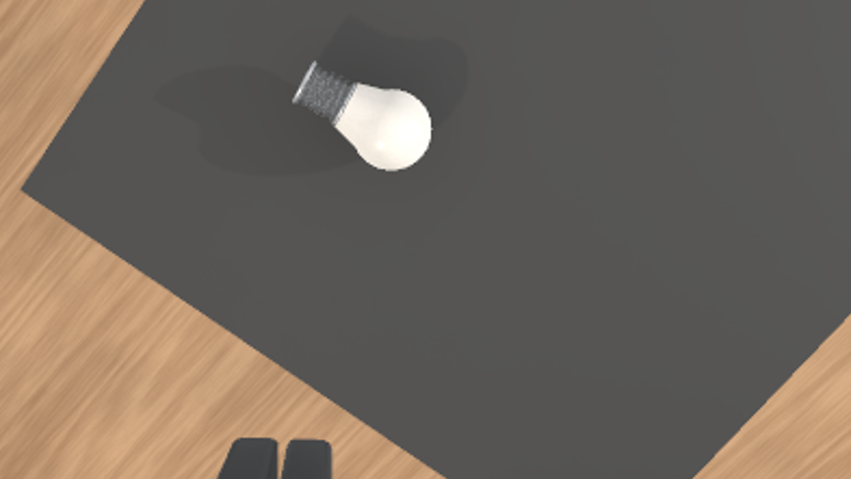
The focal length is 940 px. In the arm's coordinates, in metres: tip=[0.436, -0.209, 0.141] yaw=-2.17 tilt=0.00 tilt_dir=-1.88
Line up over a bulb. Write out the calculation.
Bulb: at (371, 118)
Going straight down, the gripper lands at: (348, 126)
Error right in the image ≈ 0.009 m
Error up in the image ≈ 0.003 m
Image right, in the arm's axes = (cos(yaw), sin(yaw)) = (cos(-2.17), sin(-2.17)) = (-0.564, -0.826)
Image up, in the arm's axes = (-sin(yaw), cos(yaw)) = (0.826, -0.564)
Move = error right × image right + error up × image up = 0.009 × (-0.564, -0.826) + 0.003 × (0.826, -0.564) = (-0.003, -0.009) m
Target = tip + move = (0.436, -0.209) + (-0.003, -0.009) = (0.433, -0.218) m
Distance to move = √((-0.003)² + (-0.009)²) = 0.009 m
Already lined up (within 0.02 m)? 0.009 < 0.02, so yes
